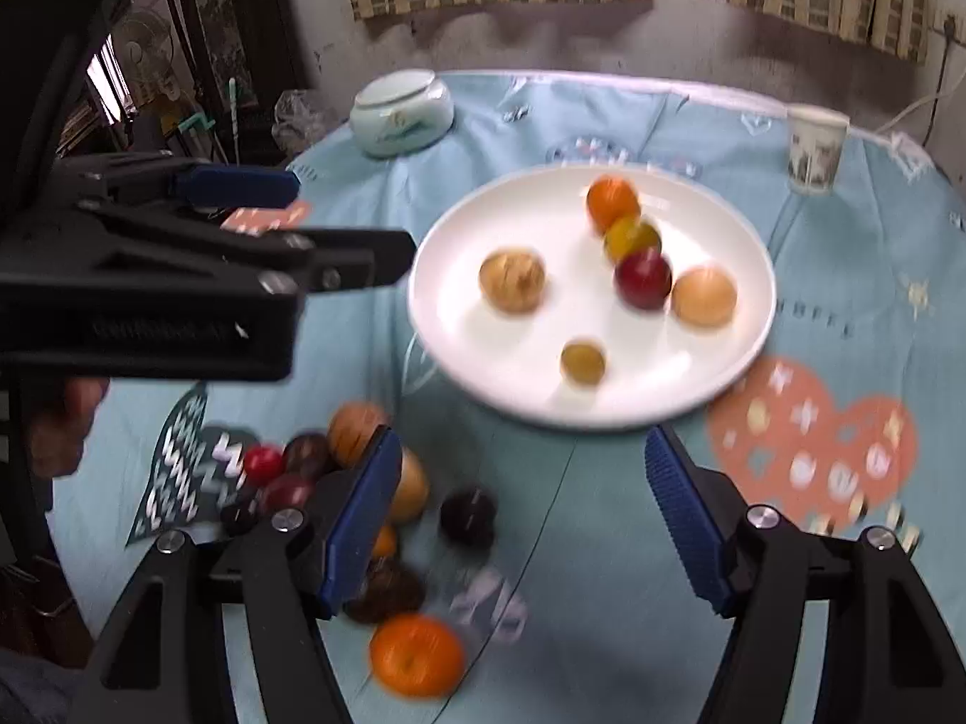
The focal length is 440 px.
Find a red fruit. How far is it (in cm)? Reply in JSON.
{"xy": [644, 280], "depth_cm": 26.9}
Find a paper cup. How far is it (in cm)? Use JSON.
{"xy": [818, 132], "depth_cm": 32.2}
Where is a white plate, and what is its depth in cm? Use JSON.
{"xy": [664, 366], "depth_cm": 25.9}
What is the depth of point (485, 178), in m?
0.43
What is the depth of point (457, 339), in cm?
28.6
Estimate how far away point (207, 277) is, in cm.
6.3
